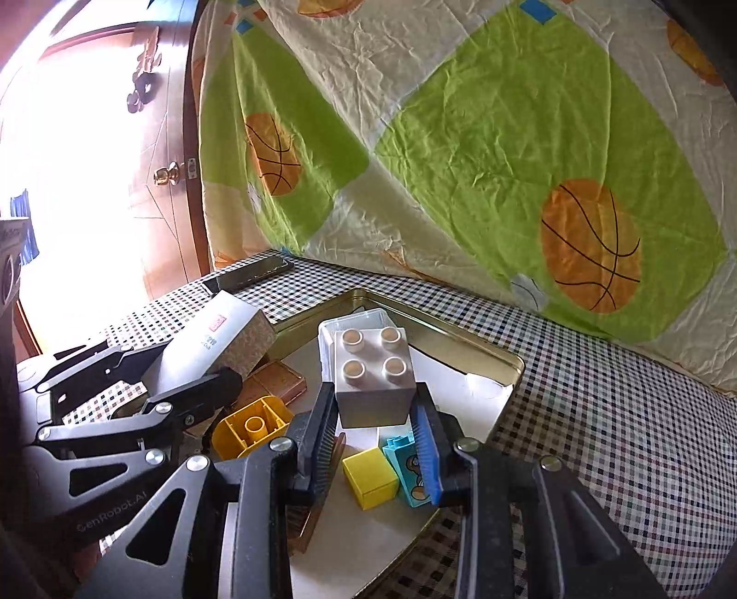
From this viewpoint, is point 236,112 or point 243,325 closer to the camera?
point 243,325

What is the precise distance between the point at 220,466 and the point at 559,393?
0.972 feet

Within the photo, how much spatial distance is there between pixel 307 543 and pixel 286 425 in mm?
75

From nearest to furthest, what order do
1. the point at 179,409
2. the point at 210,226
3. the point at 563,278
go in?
1. the point at 179,409
2. the point at 563,278
3. the point at 210,226

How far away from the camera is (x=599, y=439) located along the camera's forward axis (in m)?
0.183

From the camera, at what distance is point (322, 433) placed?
86 millimetres

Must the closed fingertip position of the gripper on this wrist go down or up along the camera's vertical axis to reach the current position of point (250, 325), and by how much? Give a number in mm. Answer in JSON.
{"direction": "up", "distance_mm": 32}

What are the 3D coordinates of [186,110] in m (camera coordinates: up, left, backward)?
(0.491, 0.440, -0.424)

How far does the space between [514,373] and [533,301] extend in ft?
0.605

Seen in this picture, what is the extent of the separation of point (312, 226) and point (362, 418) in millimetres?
403

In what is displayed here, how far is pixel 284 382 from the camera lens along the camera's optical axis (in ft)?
0.724

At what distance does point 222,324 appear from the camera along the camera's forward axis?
5.31 inches

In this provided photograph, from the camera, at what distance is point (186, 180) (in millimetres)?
521

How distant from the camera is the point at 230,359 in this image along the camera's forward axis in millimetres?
129

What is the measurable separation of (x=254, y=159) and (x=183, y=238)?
1.211 feet

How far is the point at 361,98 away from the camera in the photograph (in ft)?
1.001

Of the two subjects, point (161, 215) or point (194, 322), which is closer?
point (194, 322)

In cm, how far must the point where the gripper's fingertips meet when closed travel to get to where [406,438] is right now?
4.5

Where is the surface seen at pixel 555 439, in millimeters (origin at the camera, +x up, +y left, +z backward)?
(-107, -160, -193)

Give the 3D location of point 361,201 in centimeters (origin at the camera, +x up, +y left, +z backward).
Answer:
(17.6, 1.5, -40.5)

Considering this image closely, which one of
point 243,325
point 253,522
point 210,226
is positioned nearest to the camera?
point 253,522

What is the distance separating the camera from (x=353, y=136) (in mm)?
353

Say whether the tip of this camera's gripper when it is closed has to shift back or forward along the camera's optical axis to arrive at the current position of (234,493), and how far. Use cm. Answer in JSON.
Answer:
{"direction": "back", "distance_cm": 6.7}

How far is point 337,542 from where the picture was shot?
13.0cm

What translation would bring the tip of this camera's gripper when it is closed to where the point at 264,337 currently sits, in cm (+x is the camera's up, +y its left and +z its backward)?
(2.5, 5.9, -1.6)

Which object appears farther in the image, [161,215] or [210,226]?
[161,215]

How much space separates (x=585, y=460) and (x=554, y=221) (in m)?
0.256
